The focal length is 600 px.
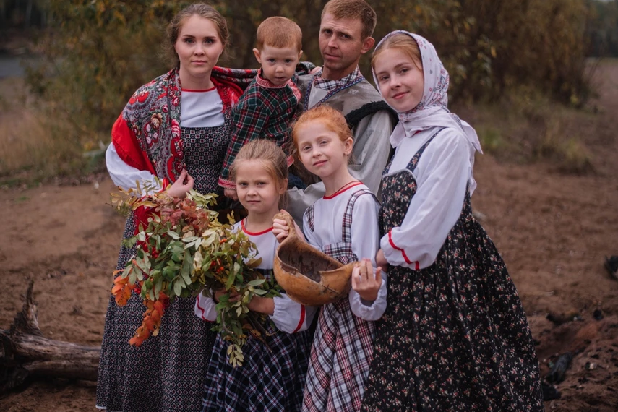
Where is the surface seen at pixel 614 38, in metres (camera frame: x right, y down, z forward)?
(7.49, -4.10, 14.72)

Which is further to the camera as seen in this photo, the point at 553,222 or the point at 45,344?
the point at 553,222

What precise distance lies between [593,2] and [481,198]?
27.8ft

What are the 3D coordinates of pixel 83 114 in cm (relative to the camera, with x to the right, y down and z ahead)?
(-303, -123, 806)

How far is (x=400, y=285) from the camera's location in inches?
86.5

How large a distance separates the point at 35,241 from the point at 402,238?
15.1ft

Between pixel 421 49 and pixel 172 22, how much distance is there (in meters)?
1.18

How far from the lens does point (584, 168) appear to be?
905cm

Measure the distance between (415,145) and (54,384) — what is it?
2.67 metres

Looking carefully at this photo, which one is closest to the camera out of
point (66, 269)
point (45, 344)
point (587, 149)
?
point (45, 344)

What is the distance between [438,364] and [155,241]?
3.79ft

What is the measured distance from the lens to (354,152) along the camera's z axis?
8.62 ft

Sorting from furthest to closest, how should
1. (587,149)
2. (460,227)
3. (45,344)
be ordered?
(587,149), (45,344), (460,227)

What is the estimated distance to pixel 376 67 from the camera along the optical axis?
2.28 m

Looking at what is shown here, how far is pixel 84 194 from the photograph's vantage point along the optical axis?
22.9 feet

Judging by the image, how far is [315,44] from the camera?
7635 mm

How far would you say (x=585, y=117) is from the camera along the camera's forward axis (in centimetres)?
1254

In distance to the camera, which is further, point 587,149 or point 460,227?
point 587,149

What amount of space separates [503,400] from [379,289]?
0.65 metres

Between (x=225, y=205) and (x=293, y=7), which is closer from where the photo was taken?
(x=225, y=205)

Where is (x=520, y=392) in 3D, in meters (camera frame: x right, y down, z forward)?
(0.81, 0.72, 2.33)

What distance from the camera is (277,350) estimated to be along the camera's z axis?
96.8 inches

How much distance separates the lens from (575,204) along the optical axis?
761cm
